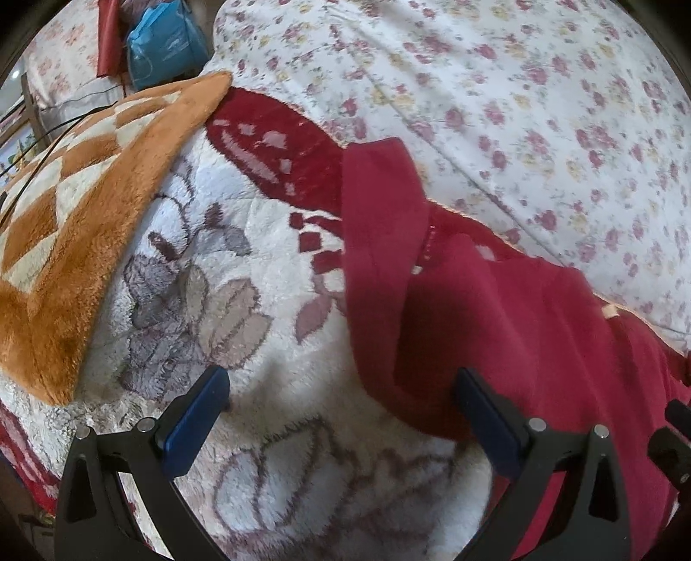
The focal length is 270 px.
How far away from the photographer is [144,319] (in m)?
0.144

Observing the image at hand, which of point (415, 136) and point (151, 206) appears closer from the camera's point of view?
point (151, 206)

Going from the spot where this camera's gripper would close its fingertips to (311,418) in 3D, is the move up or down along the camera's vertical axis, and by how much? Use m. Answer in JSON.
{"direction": "down", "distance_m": 0.039}

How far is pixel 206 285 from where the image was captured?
0.615 feet

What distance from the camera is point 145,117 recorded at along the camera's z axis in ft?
0.569

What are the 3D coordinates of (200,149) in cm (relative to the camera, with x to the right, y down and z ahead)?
(-12.6, -12.4, 18.8)

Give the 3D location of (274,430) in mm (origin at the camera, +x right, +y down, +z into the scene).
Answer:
(-39, 80, 132)

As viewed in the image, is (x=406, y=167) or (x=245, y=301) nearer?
(x=245, y=301)

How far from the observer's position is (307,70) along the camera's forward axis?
280 millimetres

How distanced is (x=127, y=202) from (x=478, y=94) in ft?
1.233

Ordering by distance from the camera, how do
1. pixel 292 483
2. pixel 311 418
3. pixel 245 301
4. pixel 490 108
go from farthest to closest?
pixel 490 108
pixel 245 301
pixel 311 418
pixel 292 483

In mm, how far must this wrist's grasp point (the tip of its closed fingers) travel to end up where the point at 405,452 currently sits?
62

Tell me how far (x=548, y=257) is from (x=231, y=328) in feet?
1.177

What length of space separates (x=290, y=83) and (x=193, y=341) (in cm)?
36.4

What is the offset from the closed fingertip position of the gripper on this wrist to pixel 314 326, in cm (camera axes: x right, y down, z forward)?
(-2.0, -0.9, 5.3)

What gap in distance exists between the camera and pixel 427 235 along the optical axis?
256 millimetres

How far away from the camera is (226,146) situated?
201 millimetres

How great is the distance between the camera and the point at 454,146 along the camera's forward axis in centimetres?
25.8

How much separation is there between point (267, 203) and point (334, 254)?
77mm

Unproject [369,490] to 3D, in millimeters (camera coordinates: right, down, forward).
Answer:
(13, 102, 106)

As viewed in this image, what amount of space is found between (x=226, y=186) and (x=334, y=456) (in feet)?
0.690

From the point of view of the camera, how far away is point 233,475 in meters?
0.112

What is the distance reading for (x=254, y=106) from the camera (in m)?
0.235

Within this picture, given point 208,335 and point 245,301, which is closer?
point 208,335

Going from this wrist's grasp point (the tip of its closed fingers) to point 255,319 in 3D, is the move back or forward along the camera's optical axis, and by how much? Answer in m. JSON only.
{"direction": "forward", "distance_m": 0.054}

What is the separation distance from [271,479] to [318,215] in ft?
0.734

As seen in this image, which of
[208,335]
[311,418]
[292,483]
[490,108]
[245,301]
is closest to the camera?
[292,483]
